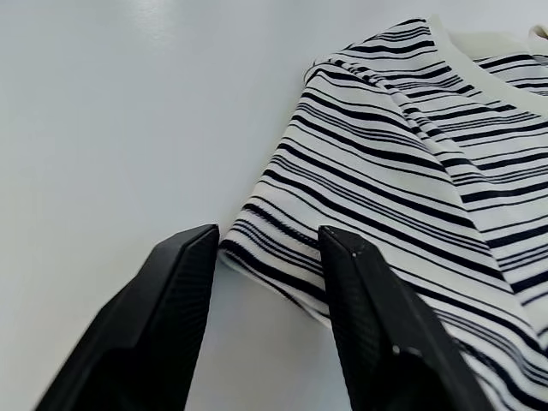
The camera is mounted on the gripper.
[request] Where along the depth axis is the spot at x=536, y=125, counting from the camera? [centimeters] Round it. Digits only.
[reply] 15
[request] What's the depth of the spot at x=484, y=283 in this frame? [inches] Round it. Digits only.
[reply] 4
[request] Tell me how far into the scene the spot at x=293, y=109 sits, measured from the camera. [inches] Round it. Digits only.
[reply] 6
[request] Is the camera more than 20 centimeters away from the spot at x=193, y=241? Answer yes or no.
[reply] No
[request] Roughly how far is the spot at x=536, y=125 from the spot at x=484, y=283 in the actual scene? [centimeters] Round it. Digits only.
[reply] 12
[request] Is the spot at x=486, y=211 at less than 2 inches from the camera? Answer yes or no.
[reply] No
